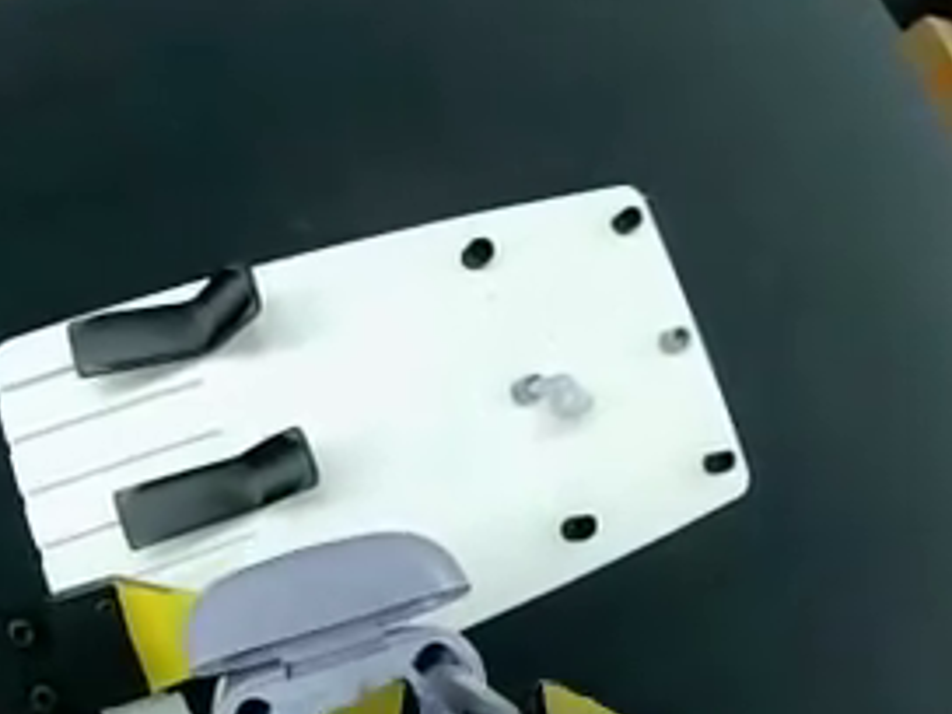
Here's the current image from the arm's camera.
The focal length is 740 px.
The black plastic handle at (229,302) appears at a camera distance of 23.9 cm.
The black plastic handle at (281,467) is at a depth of 23.2 cm.
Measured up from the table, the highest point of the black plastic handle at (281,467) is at 4.8 cm.
